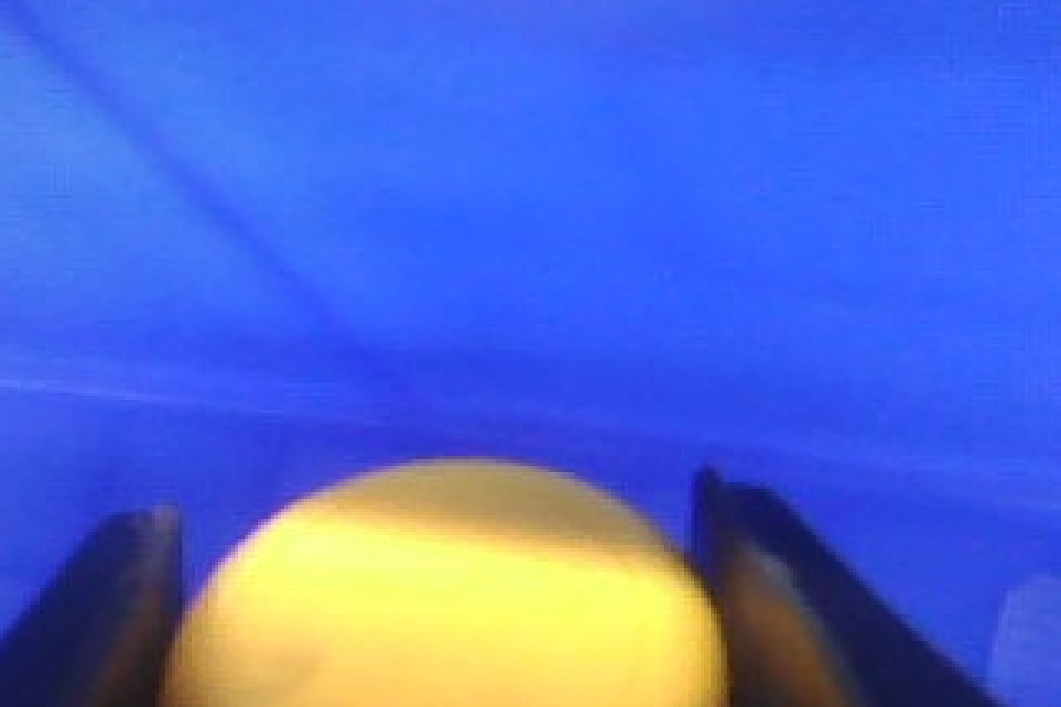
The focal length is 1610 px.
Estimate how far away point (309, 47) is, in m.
0.09
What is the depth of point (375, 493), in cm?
10.8
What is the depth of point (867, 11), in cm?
7.5
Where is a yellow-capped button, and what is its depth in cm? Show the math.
Position in the image: (441, 705)
Edges: (163, 702), (725, 702)
Span in pixels = 725 - 163 = 562 px
True span ≈ 3.4 cm
Distance = focal length × true span / span in pixels = 1610 × 3.4 / 562 = 9.7 cm
